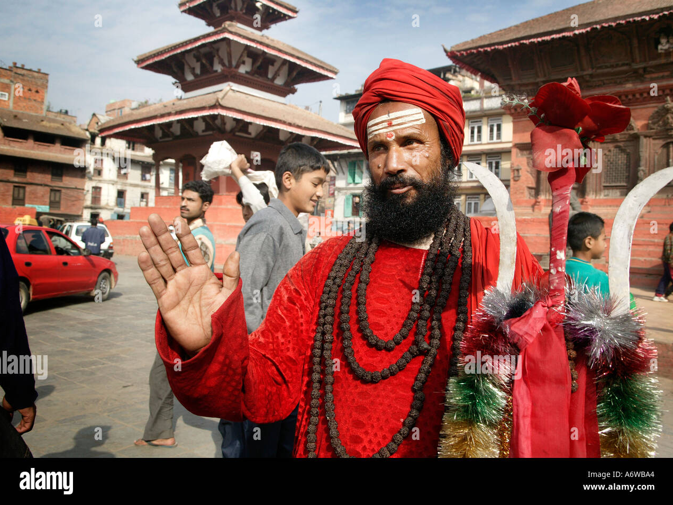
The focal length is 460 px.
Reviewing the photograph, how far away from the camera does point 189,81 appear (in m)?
19.0

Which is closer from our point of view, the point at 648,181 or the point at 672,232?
the point at 648,181

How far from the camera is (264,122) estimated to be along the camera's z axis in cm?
1530

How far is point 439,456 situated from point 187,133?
18.3 metres

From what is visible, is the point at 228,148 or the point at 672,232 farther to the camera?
the point at 672,232

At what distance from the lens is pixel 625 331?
40.2 inches

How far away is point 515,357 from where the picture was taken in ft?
3.55

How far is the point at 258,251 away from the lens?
278 cm

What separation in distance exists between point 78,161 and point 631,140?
1568cm

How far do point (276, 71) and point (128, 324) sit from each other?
13.6 meters

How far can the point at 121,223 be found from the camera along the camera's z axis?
1985 centimetres

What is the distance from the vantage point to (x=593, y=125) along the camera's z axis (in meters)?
1.12

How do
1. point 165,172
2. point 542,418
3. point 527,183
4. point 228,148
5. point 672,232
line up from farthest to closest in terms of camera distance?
point 165,172 > point 527,183 > point 672,232 > point 228,148 > point 542,418

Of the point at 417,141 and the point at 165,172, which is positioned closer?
the point at 417,141

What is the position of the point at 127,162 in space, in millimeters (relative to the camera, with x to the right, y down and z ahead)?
(-16383, -7063, 36332)

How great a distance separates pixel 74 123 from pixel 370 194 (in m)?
47.2

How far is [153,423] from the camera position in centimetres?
378

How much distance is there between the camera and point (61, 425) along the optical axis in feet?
13.5

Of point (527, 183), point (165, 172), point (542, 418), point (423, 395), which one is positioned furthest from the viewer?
point (165, 172)

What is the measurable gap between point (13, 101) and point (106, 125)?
28.8 metres

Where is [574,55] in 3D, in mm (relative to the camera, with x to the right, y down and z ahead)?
(6574, -5448, 12813)

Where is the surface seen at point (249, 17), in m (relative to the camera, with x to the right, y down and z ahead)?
(-3.60, -9.70, 19.18)

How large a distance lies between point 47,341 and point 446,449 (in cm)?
729
